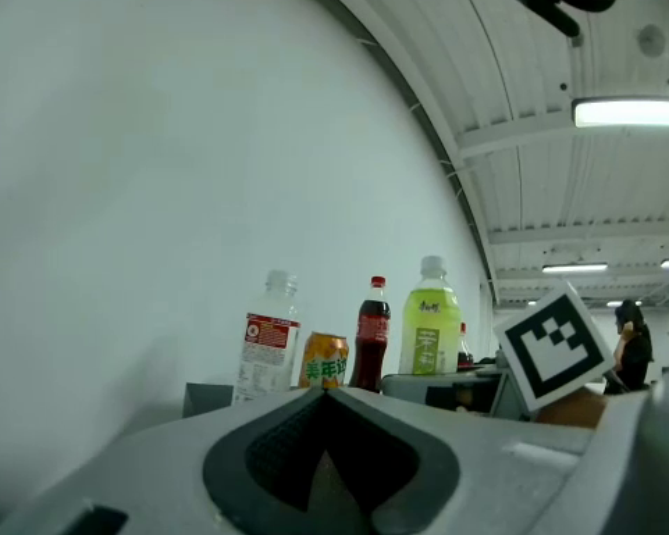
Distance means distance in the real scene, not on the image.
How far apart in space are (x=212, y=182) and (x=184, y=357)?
340mm

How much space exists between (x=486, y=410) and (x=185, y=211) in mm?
491

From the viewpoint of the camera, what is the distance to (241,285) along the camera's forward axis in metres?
0.399

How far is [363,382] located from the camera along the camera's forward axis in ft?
1.137

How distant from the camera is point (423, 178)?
51.22 inches

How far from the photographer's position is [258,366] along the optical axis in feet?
0.672

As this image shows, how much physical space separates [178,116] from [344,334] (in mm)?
684

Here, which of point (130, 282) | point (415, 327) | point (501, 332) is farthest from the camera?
point (130, 282)

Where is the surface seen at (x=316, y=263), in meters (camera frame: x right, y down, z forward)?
(-0.048, -0.012, 0.557)

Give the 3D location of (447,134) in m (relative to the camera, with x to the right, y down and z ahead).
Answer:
(0.897, -1.075, 1.439)

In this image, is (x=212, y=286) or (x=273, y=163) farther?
(x=273, y=163)

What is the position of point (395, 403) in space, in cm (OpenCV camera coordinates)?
(2.9, 6.3, 8.4)

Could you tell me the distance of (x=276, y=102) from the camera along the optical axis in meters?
0.494

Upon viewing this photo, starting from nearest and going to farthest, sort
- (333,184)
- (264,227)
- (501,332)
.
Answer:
(501,332) < (264,227) < (333,184)

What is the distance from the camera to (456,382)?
141mm

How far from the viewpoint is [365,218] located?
0.744m

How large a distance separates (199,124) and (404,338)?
53.4 cm

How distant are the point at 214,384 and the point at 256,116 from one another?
0.620 m

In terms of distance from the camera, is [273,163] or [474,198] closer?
[273,163]

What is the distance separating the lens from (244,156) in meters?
0.424

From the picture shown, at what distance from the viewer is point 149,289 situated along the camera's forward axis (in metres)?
0.276

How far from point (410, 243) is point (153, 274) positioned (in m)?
1.018
